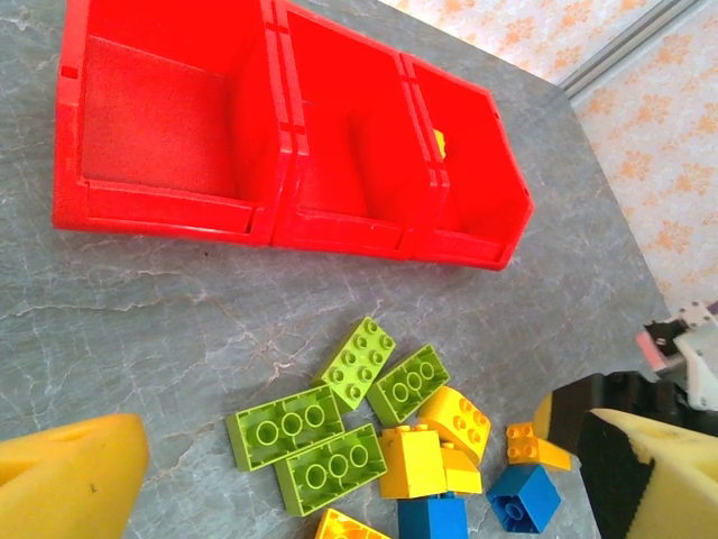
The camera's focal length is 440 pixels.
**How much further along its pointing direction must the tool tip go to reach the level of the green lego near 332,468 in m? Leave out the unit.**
0.120

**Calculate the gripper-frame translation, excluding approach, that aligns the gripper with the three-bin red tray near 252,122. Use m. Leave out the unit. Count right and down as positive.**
[-0.074, -0.032]

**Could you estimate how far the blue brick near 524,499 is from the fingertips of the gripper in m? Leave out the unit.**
0.287

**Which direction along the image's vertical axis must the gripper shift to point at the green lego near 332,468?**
down

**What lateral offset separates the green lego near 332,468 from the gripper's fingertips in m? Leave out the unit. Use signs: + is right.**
-0.016

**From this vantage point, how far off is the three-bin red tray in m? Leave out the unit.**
0.302

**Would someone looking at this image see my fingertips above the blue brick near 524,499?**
yes

